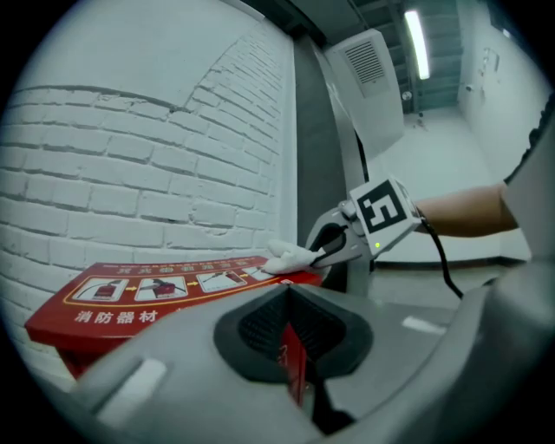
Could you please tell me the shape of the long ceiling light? It is a long, narrow, straight strip.
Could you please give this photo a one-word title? Wiping
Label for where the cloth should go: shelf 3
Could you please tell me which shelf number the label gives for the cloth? Shelf 3
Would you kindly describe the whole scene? A wide-angle view from a gripper shows a red box with Chinese writing and pictures on its top, next to a white brick wall. Another gripper, with a black-and-white square marker on it and an arm behind it, holds a white cloth against the box. A lit ceiling light and pale walls are visible in the background.
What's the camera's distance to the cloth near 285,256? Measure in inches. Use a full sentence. From the lens, the cloth near 285,256 is about 8.1 inches away.
